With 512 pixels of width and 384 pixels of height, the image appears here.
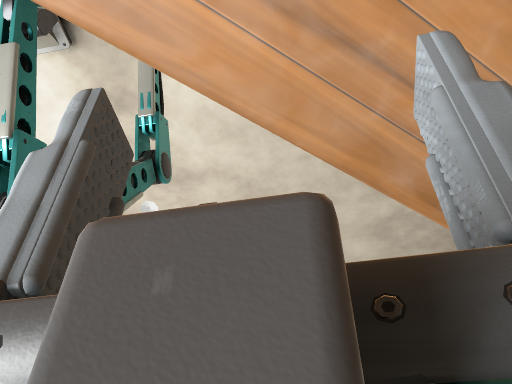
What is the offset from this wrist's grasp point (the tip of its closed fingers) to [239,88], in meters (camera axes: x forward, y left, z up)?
(0.243, 0.015, 0.055)

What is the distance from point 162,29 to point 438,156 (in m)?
0.283

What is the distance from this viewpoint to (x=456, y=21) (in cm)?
35.6

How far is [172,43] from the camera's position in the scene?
371 millimetres

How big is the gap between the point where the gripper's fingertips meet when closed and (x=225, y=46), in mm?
233

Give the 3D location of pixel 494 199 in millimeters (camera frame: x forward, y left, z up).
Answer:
(92, -45, -1)

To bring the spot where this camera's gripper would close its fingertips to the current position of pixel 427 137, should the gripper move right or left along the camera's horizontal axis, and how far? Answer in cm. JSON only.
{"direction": "right", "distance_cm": 4.8}

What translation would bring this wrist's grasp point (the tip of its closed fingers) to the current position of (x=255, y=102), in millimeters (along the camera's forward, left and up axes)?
(252, 2, 45)

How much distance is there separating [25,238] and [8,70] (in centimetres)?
63.3

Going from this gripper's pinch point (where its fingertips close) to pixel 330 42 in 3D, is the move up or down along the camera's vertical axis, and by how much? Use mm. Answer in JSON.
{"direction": "up", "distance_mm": 83}

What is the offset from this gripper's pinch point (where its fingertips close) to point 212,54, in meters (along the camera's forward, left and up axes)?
(0.222, 0.035, 0.077)

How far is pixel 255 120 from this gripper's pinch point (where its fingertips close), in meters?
0.270

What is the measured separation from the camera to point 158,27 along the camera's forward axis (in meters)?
0.362

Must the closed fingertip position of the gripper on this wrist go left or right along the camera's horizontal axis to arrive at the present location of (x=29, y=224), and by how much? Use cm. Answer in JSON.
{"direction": "left", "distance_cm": 5.3}

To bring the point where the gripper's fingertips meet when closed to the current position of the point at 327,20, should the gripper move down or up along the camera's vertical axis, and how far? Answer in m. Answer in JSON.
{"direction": "up", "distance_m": 0.096}

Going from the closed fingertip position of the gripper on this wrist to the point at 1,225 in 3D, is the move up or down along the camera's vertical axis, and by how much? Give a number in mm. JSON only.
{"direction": "down", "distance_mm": 37}

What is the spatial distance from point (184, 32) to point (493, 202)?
12.37 inches

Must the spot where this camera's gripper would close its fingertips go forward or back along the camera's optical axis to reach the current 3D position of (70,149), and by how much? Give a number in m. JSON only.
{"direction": "back", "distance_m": 0.026}

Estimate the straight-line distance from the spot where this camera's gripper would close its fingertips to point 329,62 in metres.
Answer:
0.242

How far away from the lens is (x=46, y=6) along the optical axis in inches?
14.01
